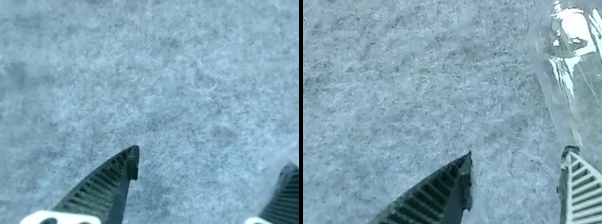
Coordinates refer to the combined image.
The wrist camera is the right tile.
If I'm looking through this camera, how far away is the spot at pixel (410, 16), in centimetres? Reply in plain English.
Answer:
The z-distance from the camera to the spot at pixel (410, 16) is 19.4 centimeters.
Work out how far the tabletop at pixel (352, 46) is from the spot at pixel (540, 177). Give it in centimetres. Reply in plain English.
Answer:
The segment joining the tabletop at pixel (352, 46) and the spot at pixel (540, 177) has a length of 12.0 centimeters.
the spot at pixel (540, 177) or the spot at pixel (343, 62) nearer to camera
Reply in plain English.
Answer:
In the depth comparison of the spot at pixel (540, 177) and the spot at pixel (343, 62), the closer one is the spot at pixel (540, 177).
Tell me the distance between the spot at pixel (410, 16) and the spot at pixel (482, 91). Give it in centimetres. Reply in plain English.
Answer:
The distance of the spot at pixel (410, 16) from the spot at pixel (482, 91) is about 6.1 centimeters.
